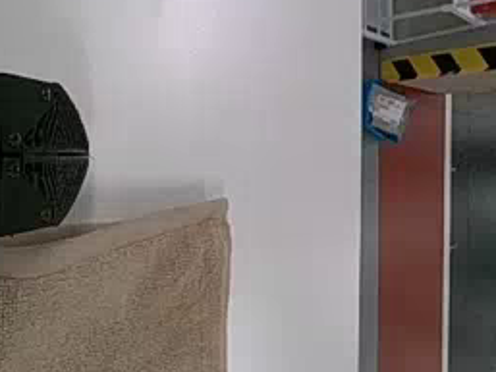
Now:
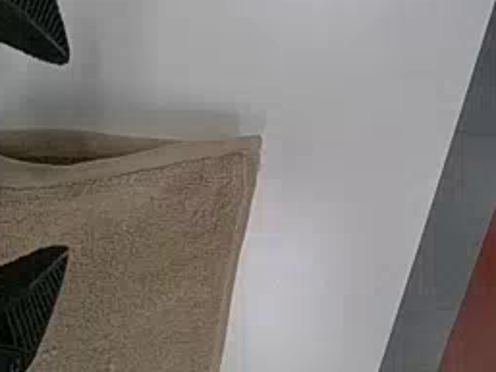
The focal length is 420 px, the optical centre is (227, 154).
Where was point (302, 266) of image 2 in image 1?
[275, 264]
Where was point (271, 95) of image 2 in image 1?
[224, 99]
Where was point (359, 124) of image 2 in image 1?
[294, 123]
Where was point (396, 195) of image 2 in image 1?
[333, 186]
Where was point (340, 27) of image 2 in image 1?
[265, 42]
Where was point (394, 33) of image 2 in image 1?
[303, 47]
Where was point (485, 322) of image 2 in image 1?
[400, 357]
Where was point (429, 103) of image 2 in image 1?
[338, 103]
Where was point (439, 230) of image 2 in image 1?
hidden
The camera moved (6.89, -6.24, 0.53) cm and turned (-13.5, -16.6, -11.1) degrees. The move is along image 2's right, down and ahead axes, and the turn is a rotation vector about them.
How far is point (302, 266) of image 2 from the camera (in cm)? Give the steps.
In image 1: (275, 264)
Lens distortion: small
Corrected for the turn = (275, 264) rotated by (13.5, 16.6, 11.1) degrees = (388, 186)
Parallax in x = 388 − 302 = 86 px
Pixels from centre = 388 − 227 = 161 px
Depth = (focal length × move right − pixels from centre × move ahead) / parallax = (420 × 6.89 − 161 × 0.53) / 86 = (2893.8 − 85.33) / 86 = 2808.47 / 86 = 32.7 cm
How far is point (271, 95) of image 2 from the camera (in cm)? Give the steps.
In image 1: (224, 99)
Lens distortion: small
Corrected for the turn = (224, 99) rotated by (13.5, 16.6, 11.1) degrees = (375, 1)
Parallax in x = 375 − 271 = 104 px
Pixels from centre = 375 − 227 = 148 px
Depth = (focal length × move right − pixels from centre × move ahead) / parallax = (420 × 6.89 − 148 × 0.53) / 104 = (2893.8 − 78.44) / 104 = 2815.36 / 104 = 27.1 cm
